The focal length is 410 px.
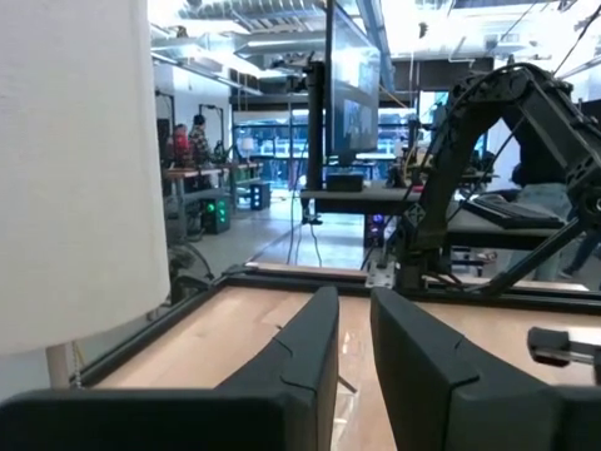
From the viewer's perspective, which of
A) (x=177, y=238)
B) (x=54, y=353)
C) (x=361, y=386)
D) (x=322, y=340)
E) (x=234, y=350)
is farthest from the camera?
(x=177, y=238)

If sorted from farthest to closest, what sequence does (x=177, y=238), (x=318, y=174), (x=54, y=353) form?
(x=177, y=238) → (x=318, y=174) → (x=54, y=353)

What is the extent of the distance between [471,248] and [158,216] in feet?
3.537

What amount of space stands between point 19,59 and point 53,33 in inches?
0.80

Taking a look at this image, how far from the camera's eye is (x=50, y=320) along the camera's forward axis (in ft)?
0.695

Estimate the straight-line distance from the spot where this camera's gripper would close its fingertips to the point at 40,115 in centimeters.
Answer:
17.9

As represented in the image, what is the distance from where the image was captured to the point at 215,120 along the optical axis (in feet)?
16.870

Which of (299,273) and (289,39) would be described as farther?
(289,39)

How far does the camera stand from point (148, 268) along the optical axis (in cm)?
25.6

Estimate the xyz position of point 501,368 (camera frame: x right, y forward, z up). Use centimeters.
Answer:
(3.1, 6.2, -2.2)

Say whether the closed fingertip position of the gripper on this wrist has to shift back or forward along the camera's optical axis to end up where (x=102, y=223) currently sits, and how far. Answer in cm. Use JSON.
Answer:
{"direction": "forward", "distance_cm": 11.4}

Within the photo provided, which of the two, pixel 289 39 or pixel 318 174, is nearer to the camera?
pixel 318 174

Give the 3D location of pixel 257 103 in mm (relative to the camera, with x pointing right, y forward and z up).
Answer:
(-540, 5114, 1527)

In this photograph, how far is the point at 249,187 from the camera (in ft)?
17.205

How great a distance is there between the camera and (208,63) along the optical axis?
505.8 centimetres

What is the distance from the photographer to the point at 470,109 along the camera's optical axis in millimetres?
559

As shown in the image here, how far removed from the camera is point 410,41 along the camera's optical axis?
4.607 m

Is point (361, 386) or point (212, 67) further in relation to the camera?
point (212, 67)

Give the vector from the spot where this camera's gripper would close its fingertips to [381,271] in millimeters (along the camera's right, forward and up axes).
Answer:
(150, 705, -72)

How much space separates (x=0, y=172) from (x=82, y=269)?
2.36 inches

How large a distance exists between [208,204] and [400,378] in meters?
5.131

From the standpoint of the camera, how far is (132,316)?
245mm

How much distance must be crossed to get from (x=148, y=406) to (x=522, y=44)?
5490 mm

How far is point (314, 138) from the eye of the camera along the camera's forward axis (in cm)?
123.7

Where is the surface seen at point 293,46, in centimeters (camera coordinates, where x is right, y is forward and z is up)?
(-8.4, 501.0, 219.5)

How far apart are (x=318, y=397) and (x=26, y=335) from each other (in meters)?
0.207

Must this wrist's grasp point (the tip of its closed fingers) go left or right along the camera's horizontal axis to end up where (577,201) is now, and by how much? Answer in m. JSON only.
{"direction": "right", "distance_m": 0.275}
